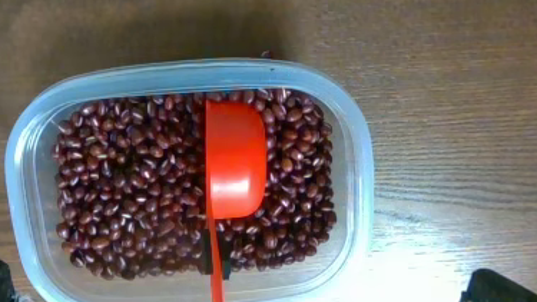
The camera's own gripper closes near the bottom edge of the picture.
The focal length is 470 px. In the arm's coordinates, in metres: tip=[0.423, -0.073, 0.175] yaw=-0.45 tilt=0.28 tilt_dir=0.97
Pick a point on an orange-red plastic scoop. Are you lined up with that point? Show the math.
Orange-red plastic scoop: at (236, 136)
Spot straight below the gripper: (233, 158)
Offset right in the image ~ 0.001 m
Offset up in the image ~ 0.009 m
Image right, in the arm's axes = (cos(yaw), sin(yaw)) = (cos(-0.45), sin(-0.45)) = (0.900, -0.435)
Image up, in the arm's axes = (-sin(yaw), cos(yaw)) = (0.435, 0.900)
Move = offset right * image right + offset up * image up = 0.001 * (0.900, -0.435) + 0.009 * (0.435, 0.900) = (0.005, 0.008) m
Target = tip + move = (0.423, -0.073) + (0.005, 0.008) = (0.428, -0.065) m
Length of the move = sqrt(0.005**2 + 0.008**2) = 0.009 m
Lined up (within 0.02 m)? 0.009 < 0.02, so yes
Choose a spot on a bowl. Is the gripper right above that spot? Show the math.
Bowl: at (163, 299)
Spot straight below the gripper: (233, 158)
Offset right in the image ~ -0.035 m
Offset up in the image ~ -0.073 m
Image right, in the arm's axes = (cos(yaw), sin(yaw)) = (cos(-0.45), sin(-0.45)) = (0.900, -0.435)
Image up, in the arm's axes = (-sin(yaw), cos(yaw)) = (0.435, 0.900)
Move = offset right * image right + offset up * image up = -0.035 * (0.900, -0.435) + (-0.073) * (0.435, 0.900) = (-0.063, -0.050) m
Target = tip + move = (0.423, -0.073) + (-0.063, -0.050) = (0.360, -0.123) m
Length of the move = sqrt((-0.063)**2 + (-0.050)**2) = 0.080 m
Lined up (within 0.02 m)? 0.080 >= 0.02, so no
